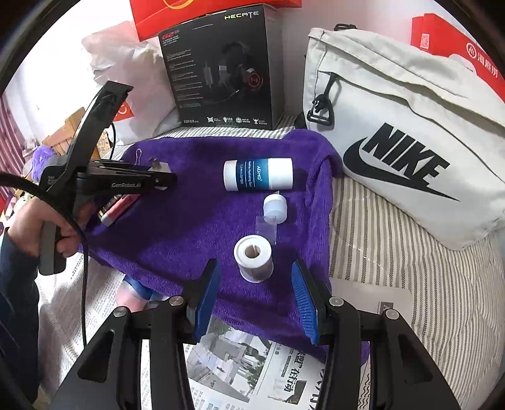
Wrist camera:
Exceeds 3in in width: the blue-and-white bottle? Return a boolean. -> False
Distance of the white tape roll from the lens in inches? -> 6.0in.
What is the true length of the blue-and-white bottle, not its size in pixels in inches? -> 3.0in.
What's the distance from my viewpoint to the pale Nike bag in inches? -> 5.4in.
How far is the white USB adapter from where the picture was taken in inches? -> 7.2in.
